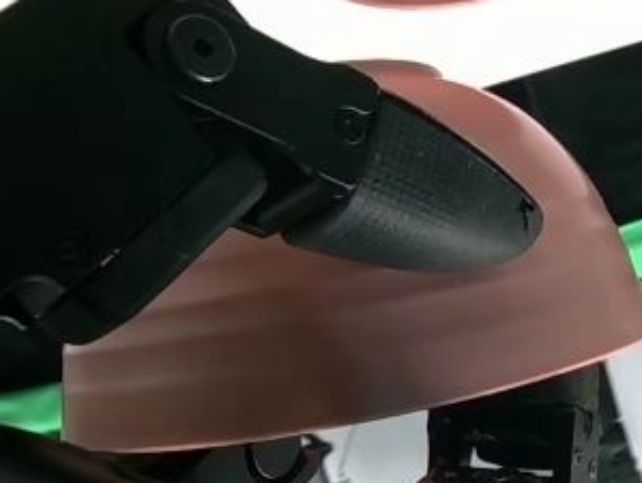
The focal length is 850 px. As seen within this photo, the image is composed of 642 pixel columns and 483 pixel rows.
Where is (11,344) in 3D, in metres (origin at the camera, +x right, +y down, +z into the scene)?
(-0.026, 0.009, 0.078)

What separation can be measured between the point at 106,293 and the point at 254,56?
2.9 centimetres

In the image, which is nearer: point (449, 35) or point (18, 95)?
point (18, 95)

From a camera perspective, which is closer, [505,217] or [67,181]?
[67,181]

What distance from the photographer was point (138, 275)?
8.2 cm

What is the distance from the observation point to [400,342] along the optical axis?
11.7 cm

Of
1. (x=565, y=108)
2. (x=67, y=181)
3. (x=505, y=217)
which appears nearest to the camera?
(x=67, y=181)

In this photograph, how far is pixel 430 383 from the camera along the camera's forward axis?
0.379ft

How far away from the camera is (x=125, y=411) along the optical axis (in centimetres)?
12.5

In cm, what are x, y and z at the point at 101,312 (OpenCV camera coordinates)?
(-1.9, 0.7, 8.1)

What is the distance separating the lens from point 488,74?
53.4 centimetres

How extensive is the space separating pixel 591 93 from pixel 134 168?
2.312ft

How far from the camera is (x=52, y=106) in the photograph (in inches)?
3.26

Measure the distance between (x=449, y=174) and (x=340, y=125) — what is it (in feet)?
0.058

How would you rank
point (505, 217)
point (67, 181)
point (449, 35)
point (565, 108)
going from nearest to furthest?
point (67, 181), point (505, 217), point (449, 35), point (565, 108)

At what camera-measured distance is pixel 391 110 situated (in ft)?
0.325

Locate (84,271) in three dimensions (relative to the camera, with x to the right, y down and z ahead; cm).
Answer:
(-2.0, 0.3, 7.9)

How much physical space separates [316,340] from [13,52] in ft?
0.172

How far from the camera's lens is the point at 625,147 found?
0.742 meters

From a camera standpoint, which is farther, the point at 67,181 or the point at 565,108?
the point at 565,108

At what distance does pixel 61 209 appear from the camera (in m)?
0.080
